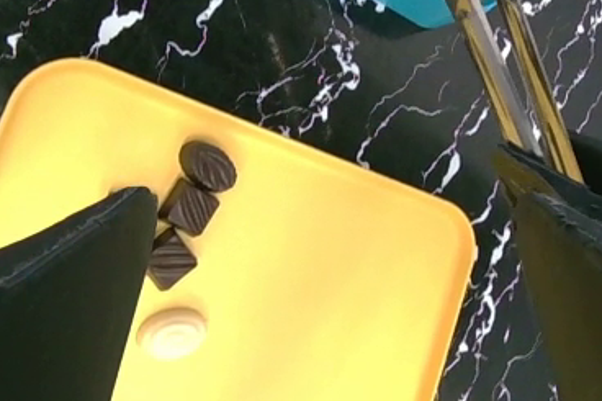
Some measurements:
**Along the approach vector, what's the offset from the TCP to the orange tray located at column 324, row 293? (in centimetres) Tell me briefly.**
About 10.1 centimetres.

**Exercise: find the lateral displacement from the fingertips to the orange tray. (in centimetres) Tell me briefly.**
Just about 1.0 centimetres left.

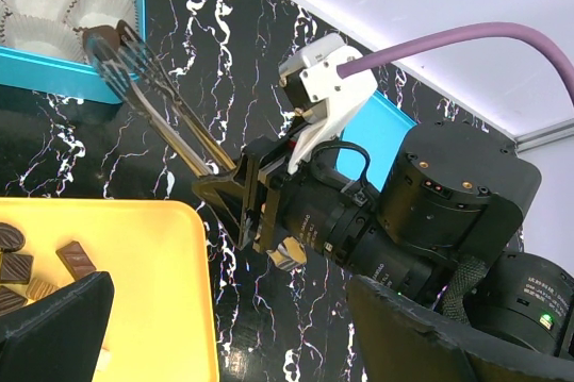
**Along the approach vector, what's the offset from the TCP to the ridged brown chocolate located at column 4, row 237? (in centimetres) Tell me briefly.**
About 14.2 centimetres.

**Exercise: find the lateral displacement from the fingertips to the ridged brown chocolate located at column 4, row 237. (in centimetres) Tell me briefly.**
Just about 19.7 centimetres left.

